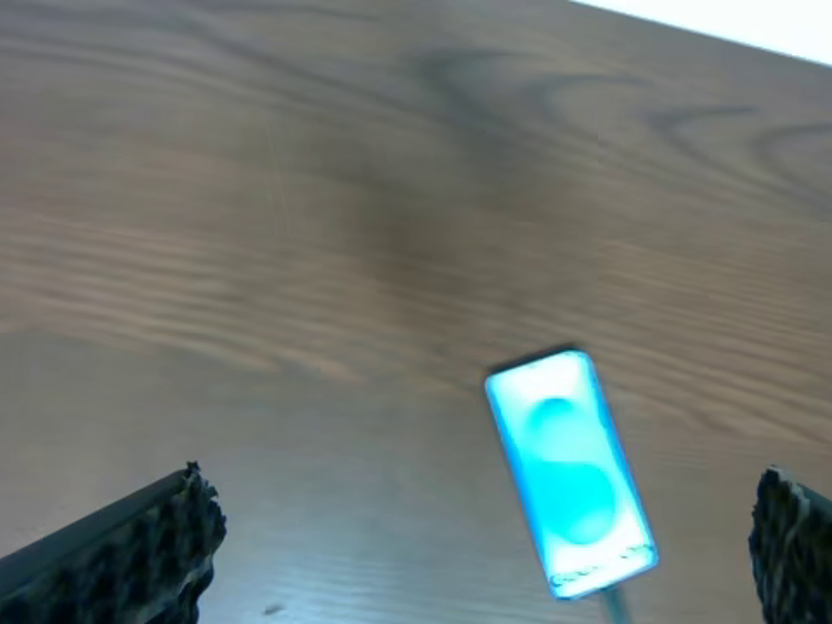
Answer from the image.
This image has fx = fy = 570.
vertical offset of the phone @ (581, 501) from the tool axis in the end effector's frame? Go 21.2 cm down.
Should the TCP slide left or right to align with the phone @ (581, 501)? Right, no doubt.
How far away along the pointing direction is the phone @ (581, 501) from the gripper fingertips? 21.7 cm.
